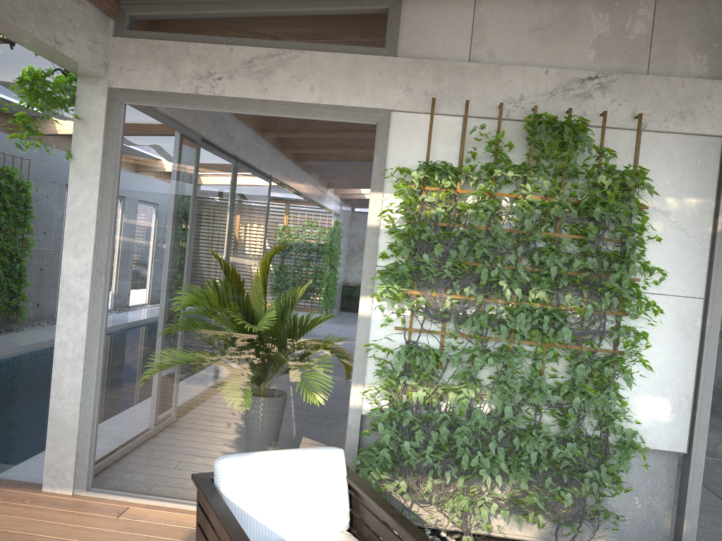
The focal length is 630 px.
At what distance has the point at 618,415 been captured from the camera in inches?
147

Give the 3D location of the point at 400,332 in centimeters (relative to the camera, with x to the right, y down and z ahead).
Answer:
(24, 38, 390)

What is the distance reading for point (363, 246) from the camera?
3.93 meters

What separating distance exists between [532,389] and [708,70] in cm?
216

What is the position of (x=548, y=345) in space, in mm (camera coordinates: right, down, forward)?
(1107, 443, 3685)

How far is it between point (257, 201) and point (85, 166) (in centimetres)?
113

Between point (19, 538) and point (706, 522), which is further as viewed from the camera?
point (706, 522)

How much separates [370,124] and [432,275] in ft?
3.39

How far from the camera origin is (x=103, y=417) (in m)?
4.10

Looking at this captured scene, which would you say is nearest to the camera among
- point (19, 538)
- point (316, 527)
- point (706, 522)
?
point (316, 527)

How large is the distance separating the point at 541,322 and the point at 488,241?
561mm

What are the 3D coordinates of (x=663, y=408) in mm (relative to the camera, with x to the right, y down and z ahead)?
(1823, 832, 3774)

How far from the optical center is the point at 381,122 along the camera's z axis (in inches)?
152

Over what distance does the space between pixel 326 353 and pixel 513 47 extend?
2.22m

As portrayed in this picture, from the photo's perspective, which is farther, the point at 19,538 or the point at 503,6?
the point at 503,6

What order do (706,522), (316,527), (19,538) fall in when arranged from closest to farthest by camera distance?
(316,527), (19,538), (706,522)

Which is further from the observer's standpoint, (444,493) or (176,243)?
(176,243)

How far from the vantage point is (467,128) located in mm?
3842

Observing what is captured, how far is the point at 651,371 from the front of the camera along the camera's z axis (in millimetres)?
3776

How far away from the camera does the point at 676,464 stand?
12.6 ft

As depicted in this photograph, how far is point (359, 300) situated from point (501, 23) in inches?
74.9

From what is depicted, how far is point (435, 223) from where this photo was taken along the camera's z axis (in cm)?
372

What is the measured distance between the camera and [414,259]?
373 cm
